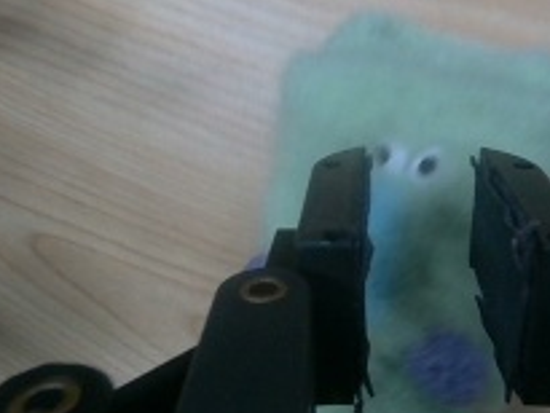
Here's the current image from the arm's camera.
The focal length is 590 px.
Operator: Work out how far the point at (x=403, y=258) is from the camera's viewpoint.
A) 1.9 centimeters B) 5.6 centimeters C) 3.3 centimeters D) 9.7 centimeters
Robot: D
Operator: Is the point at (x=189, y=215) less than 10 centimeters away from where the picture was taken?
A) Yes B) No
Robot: B
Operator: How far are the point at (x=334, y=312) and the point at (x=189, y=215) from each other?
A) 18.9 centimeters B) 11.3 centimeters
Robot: B
